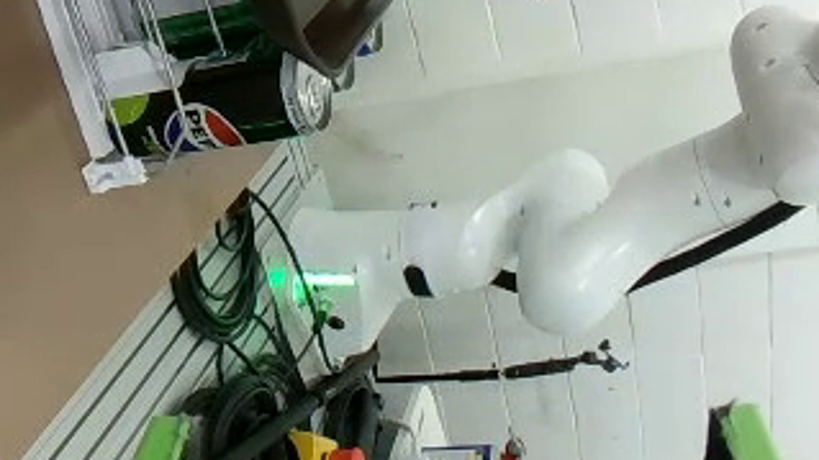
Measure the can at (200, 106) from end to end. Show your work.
Physical span ≈ 13.6 cm
Endpoints: (115, 122), (330, 83)
Span in pixels = √((330 - 115)² + (122 - 83)²) = 219 px
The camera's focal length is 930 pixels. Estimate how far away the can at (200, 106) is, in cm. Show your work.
Depth = focal length × physical span / span in pixels = 930 × 13.6 / 219 = 57.8 cm
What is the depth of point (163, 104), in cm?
55.0
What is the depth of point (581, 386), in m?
2.34
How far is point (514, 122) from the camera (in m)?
2.12
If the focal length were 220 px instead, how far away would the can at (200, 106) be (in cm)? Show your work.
Depth = focal length × physical span / span in pixels = 220 × 13.6 / 219 = 13.7 cm
